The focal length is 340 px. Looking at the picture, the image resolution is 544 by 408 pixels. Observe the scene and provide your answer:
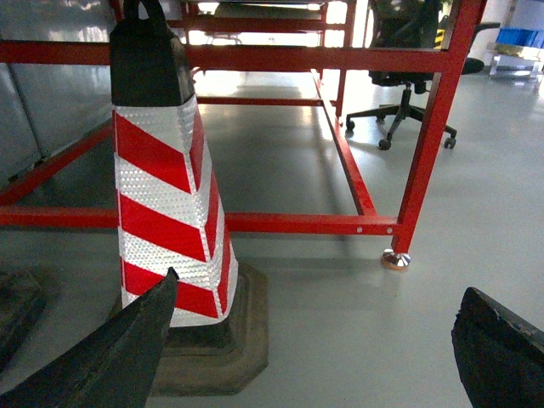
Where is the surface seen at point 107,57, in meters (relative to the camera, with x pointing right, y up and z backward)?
(-0.312, 0.281, -0.619)

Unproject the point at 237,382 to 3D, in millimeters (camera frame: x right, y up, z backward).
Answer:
(-76, -323, -638)

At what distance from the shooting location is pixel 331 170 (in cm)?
149.2

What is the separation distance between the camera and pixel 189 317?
64.0 cm

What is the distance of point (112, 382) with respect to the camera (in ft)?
0.206

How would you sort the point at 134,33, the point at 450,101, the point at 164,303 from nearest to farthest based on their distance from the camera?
the point at 164,303
the point at 134,33
the point at 450,101

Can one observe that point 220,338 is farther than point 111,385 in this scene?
Yes

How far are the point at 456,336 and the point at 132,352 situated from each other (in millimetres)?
83

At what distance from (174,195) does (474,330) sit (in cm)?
50.5

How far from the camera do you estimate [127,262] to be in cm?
59.0

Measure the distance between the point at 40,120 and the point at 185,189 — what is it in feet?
3.719

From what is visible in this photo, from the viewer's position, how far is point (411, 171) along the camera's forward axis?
828 mm

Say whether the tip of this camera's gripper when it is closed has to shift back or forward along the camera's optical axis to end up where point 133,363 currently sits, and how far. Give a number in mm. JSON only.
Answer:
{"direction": "back", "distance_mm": 34}

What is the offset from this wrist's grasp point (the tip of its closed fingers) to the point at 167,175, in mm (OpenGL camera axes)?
(-179, 78, -426)

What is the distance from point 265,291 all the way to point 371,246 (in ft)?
1.259

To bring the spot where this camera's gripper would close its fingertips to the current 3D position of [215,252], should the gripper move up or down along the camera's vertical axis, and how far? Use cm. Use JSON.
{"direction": "down", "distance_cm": 5.3}

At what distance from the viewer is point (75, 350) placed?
3.05 inches

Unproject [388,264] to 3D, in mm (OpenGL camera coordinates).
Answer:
(311, -152, -952)

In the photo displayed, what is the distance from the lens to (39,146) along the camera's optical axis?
4.303 ft

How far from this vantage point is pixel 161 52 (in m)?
0.466

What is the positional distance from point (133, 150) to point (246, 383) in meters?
0.475

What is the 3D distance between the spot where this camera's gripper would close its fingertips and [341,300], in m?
0.791

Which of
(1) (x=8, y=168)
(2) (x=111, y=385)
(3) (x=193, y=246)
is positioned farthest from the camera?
(1) (x=8, y=168)

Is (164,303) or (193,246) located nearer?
(164,303)

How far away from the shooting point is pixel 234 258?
2.476ft

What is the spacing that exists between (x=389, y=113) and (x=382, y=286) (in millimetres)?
1353

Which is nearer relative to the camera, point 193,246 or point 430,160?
point 193,246
